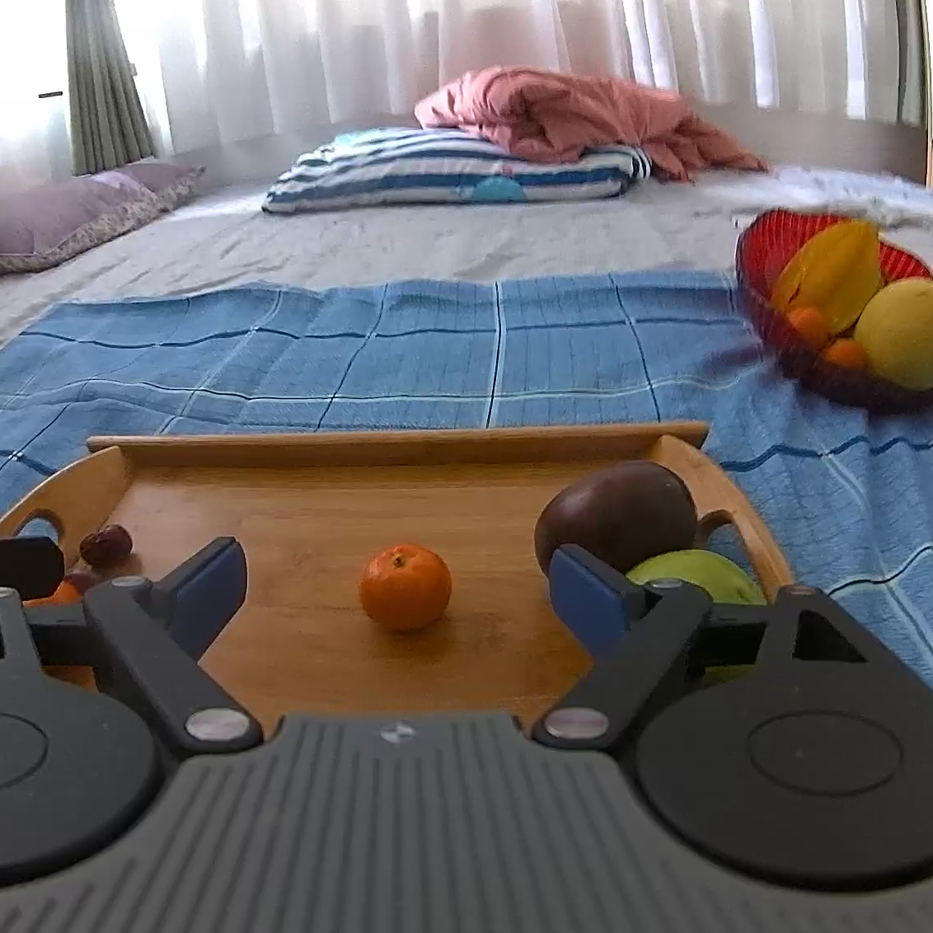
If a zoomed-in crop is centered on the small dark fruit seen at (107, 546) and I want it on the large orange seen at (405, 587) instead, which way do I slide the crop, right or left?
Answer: Right
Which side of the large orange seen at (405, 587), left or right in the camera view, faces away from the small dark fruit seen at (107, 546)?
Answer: Right
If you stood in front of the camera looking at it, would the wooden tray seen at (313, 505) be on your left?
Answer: No
